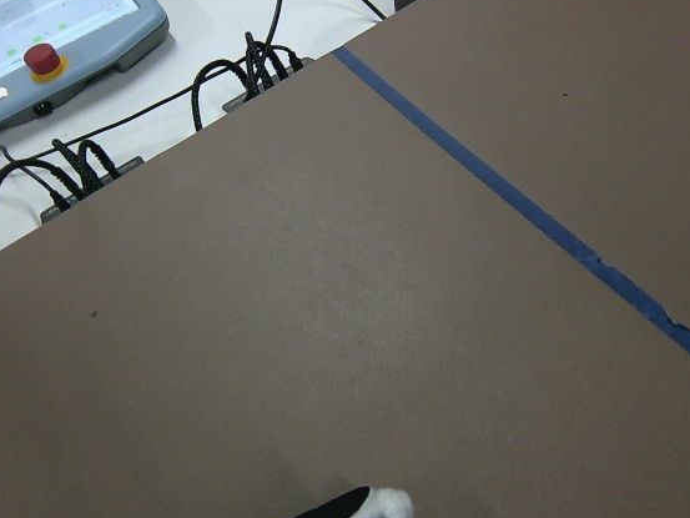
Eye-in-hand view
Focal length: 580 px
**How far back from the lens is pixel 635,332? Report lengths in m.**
Around 0.260 metres.

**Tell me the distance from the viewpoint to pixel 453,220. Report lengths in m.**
Roughly 0.306 metres.

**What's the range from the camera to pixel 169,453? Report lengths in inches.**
Pixel 169,453 sits about 10.3 inches away.

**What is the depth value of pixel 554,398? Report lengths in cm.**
It's roughly 25.0 centimetres from the lens.

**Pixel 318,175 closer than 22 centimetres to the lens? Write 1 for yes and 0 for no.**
0

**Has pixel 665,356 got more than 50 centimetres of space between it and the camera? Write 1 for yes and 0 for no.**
0

